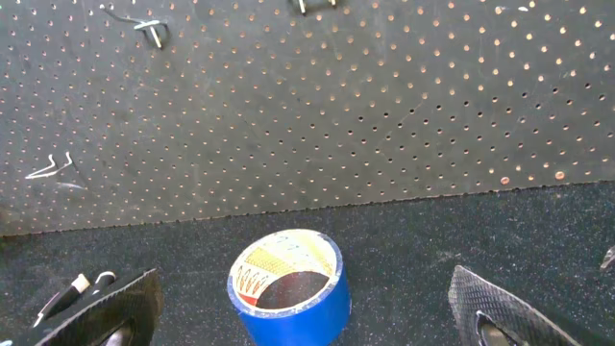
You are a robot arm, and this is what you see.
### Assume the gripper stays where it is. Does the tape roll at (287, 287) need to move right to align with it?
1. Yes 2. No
1.

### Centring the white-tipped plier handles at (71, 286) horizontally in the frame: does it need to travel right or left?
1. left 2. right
2.

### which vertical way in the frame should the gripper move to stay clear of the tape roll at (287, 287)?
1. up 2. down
1.

